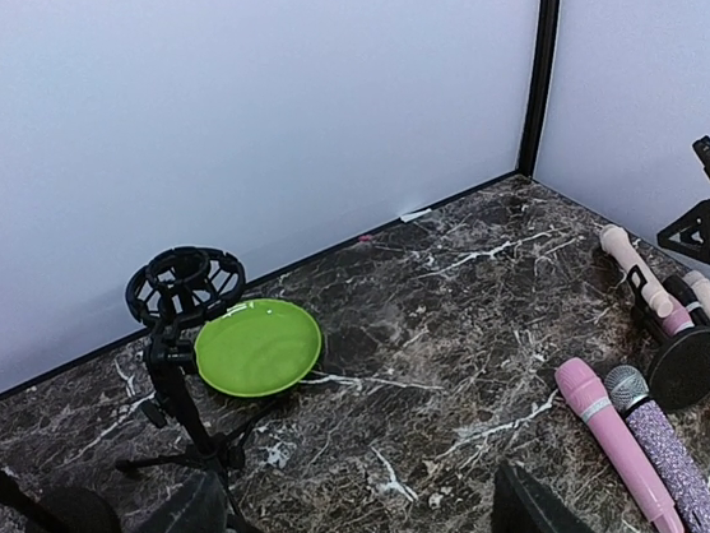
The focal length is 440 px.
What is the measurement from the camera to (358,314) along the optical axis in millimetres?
557

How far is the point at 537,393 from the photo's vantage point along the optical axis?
1.479ft

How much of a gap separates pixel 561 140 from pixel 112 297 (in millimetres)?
878

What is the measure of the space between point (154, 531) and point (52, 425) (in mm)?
482

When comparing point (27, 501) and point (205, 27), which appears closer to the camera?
point (27, 501)

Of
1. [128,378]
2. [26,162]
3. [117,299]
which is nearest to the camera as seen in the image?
[26,162]

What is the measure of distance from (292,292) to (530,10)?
2.260 feet

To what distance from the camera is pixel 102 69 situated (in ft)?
1.215

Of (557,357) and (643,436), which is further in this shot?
(557,357)

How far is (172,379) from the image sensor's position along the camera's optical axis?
269 mm

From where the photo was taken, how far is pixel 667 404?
39.8cm

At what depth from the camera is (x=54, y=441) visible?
389mm

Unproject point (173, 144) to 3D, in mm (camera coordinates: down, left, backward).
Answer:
(-141, 210, -465)

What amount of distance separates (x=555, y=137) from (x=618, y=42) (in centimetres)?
25.8

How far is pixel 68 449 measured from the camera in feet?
1.260

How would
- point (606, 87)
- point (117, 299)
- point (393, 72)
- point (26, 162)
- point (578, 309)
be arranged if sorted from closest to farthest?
point (26, 162)
point (117, 299)
point (578, 309)
point (393, 72)
point (606, 87)

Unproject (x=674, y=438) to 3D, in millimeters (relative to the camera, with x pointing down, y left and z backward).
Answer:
(177, -330, -343)

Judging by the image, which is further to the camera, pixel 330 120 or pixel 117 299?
pixel 330 120

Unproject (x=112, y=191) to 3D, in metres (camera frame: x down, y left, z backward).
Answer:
(-0.085, 0.278, -0.446)

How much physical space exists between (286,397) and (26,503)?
28.8cm

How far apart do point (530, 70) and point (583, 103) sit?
126 mm

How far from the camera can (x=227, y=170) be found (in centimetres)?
52.5

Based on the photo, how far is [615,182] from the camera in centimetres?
76.4
